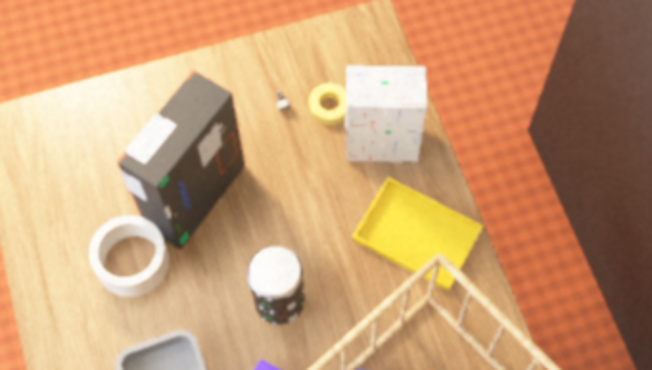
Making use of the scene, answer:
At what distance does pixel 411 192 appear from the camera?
1.436m

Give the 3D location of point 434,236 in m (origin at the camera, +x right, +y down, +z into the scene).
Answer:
(0.146, 0.070, 1.420)

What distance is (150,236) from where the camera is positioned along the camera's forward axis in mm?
1409

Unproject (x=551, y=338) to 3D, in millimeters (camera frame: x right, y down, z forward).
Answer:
(443, 301, 2066)

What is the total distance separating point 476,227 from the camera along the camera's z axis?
141.9cm

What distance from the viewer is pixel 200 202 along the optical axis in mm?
1384

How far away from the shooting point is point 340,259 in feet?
4.631

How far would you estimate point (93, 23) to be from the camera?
93.14 inches

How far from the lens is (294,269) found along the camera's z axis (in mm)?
1278

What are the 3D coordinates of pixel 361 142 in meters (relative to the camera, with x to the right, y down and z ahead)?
(0.048, -0.056, 1.416)

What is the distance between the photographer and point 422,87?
1331 mm

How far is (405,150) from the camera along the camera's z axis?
1.435 metres
